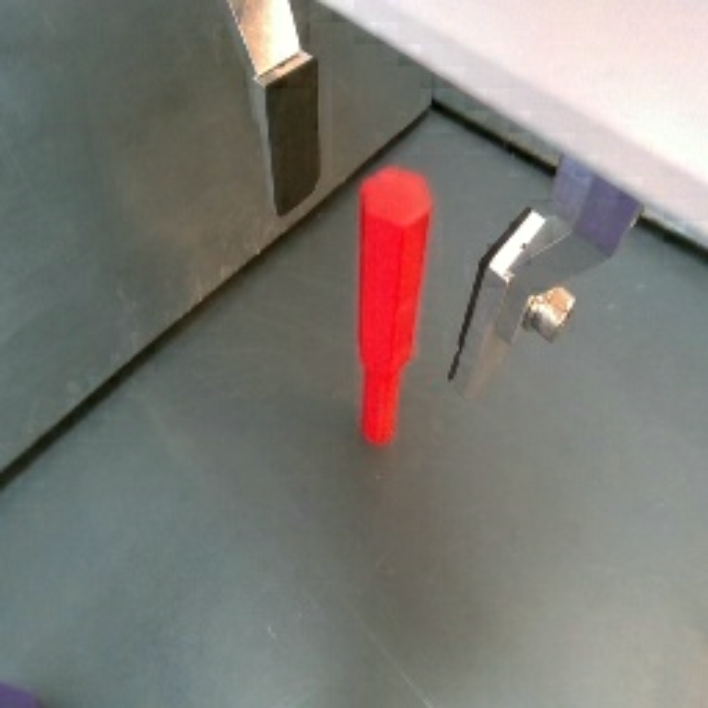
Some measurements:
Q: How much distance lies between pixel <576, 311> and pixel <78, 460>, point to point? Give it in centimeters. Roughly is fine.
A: Around 27cm, point to point.
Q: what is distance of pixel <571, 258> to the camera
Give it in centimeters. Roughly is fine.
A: Its depth is about 9cm.
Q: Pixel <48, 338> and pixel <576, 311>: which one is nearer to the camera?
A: Looks like pixel <48, 338>.
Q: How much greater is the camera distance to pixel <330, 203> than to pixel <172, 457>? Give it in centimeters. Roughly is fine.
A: 9cm.
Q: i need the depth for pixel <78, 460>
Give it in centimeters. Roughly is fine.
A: I'd estimate 20cm.
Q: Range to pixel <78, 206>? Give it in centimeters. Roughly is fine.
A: Depth: 21cm.
